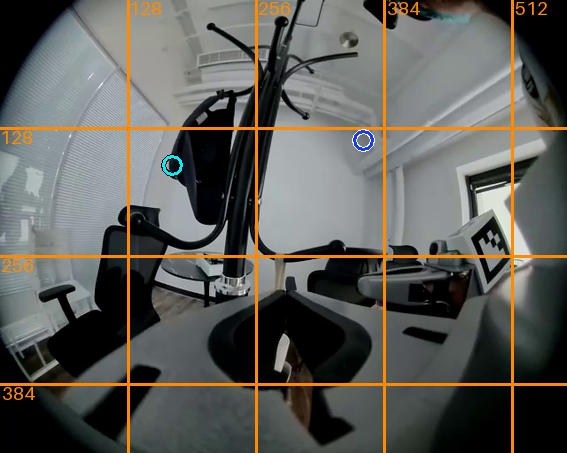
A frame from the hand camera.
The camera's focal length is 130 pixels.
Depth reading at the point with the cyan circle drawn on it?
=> about 17.9cm
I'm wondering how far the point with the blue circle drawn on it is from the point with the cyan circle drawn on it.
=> about 244.6cm
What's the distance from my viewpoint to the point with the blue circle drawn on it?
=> about 172.5cm
